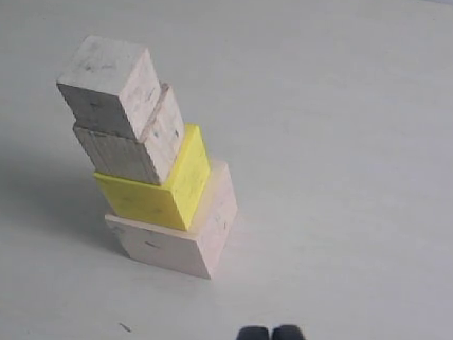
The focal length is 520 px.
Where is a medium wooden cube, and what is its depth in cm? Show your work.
Pixel: (144, 161)
Opposite edges: (94, 164), (183, 124)
Apparent size = sqrt((183 - 94)^2 + (164 - 124)^2) = 98 px
Actual size ≈ 6.6 cm
Depth = focal length * actual size / apparent size = 520 * 6.6 / 98 = 35.0 cm
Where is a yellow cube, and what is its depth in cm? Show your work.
Pixel: (167, 203)
Opposite edges: (116, 214), (209, 165)
Apparent size = sqrt((209 - 116)^2 + (214 - 165)^2) = 105 px
Actual size ≈ 8.2 cm
Depth = focal length * actual size / apparent size = 520 * 8.2 / 105 = 40.6 cm
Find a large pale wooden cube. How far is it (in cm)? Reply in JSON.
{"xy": [192, 251], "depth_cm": 42.7}
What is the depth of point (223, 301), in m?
0.463
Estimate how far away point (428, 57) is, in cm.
58.6
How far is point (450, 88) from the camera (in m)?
0.561
